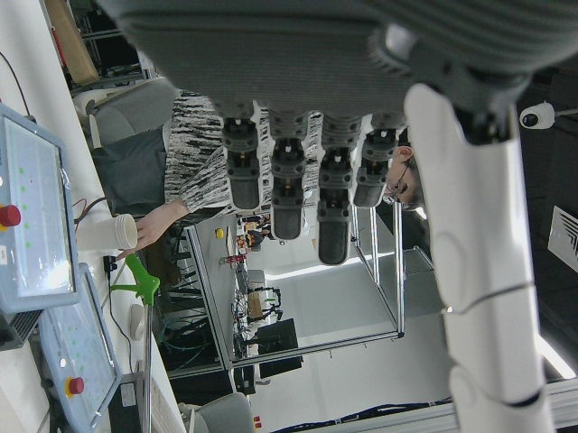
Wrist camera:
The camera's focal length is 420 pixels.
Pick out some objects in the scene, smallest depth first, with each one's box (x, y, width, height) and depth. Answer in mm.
1. teach pendant with screen: [0, 104, 79, 210]; 632 mm
2. green grabber tool: [111, 253, 49, 180]; 1123 mm
3. white computer mouse: [130, 304, 15, 37]; 1207 mm

